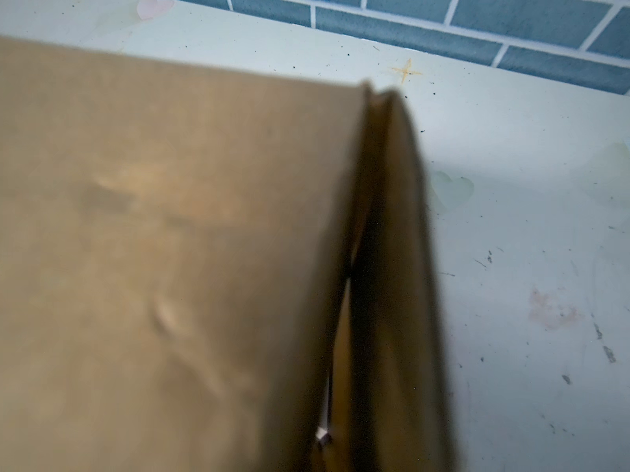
Please report the distance between the lens and the point at x=521, y=430. Answer in mm. 155
I want to know how far the point at x=534, y=281 is from the camera. Answer in mm. 193
Depth check: is the point at x=480, y=269 in front of the point at x=464, y=85 from the camera's point of view? Yes.
What's the camera depth reading for the point at x=363, y=50 in mm? 301
Find the real distance, not the image one, between the point at x=510, y=297 and the point at x=464, y=85. Answer in mm. 197
Relative to the camera, is the point at x=489, y=417 nearer than the point at x=510, y=297? Yes.
